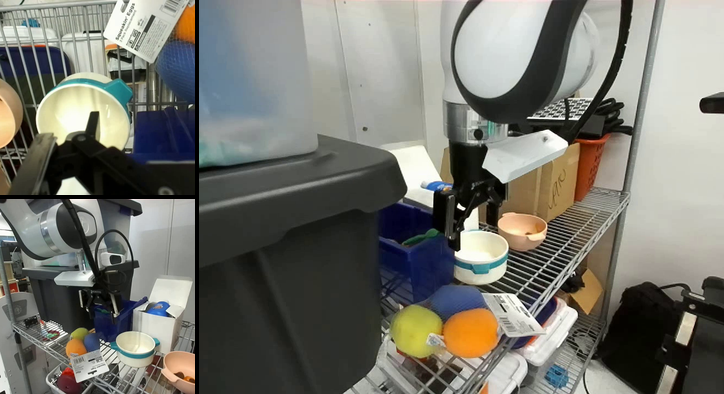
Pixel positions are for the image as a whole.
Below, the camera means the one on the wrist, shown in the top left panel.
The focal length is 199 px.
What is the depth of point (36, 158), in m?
0.096
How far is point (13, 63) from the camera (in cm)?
29.4
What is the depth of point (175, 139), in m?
0.217
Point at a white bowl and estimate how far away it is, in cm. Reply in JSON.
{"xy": [74, 109], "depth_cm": 31.3}
